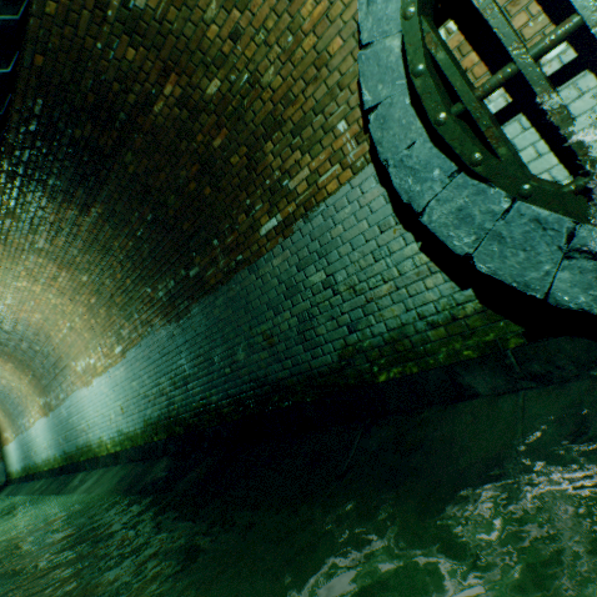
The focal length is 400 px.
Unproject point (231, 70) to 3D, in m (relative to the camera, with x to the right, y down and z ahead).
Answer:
(-0.65, -2.21, 3.65)

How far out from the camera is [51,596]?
339 cm

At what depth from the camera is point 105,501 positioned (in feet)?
20.2

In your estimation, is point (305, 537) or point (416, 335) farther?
point (416, 335)

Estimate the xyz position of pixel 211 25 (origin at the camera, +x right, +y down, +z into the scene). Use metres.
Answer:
(-0.80, -2.50, 3.42)

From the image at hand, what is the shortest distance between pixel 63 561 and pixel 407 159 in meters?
5.21

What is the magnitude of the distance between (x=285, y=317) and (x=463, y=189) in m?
2.25

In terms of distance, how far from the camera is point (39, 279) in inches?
308

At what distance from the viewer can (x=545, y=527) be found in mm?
1738

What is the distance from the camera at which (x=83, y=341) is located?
884cm

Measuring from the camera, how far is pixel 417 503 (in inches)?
90.5

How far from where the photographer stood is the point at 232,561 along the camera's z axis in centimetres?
272

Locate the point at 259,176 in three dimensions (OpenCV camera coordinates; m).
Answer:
(-0.42, -1.29, 4.07)

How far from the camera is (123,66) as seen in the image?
3875 mm

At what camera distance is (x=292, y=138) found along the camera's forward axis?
3662 millimetres

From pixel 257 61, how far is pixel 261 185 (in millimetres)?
1151

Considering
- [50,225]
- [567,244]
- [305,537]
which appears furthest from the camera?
[50,225]

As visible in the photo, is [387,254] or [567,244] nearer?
[567,244]

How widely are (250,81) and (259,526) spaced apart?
3.72 meters

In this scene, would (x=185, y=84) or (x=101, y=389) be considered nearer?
(x=185, y=84)

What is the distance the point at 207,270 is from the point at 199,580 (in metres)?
3.24

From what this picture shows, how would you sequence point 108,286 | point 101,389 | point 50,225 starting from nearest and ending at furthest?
1. point 50,225
2. point 108,286
3. point 101,389

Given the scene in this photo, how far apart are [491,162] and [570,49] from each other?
0.76m
